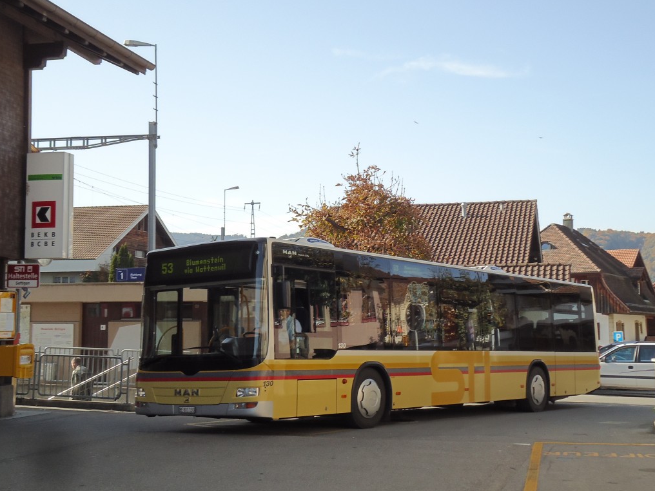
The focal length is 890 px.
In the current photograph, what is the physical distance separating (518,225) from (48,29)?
32457mm

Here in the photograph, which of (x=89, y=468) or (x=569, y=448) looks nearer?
(x=89, y=468)

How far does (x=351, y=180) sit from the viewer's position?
32.4 m

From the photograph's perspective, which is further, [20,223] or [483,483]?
[20,223]

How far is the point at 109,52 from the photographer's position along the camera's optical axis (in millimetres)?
17033

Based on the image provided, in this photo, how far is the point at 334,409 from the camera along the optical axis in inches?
528

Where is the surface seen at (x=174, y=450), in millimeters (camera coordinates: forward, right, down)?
(10825, -1858, 2493)

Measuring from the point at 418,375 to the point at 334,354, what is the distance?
2.44 meters

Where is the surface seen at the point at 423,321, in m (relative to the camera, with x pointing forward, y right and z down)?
(15.71, 1.69, 1.34)

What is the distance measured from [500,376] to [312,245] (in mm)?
6354

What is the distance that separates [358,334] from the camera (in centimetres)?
1400

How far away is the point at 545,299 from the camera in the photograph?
64.9ft

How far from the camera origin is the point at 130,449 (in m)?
11.0

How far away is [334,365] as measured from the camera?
44.0 feet

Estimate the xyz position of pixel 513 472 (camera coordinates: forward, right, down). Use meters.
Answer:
(9.16, 1.92, 2.34)

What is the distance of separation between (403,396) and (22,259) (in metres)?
7.17

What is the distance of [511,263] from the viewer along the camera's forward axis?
138 feet

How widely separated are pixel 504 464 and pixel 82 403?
12285 mm

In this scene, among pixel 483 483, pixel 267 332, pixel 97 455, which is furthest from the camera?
pixel 267 332

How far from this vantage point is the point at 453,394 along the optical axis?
1635 centimetres

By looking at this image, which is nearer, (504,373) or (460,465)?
(460,465)

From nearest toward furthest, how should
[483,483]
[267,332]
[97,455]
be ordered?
[483,483] → [97,455] → [267,332]

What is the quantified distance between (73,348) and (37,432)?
8.59 meters
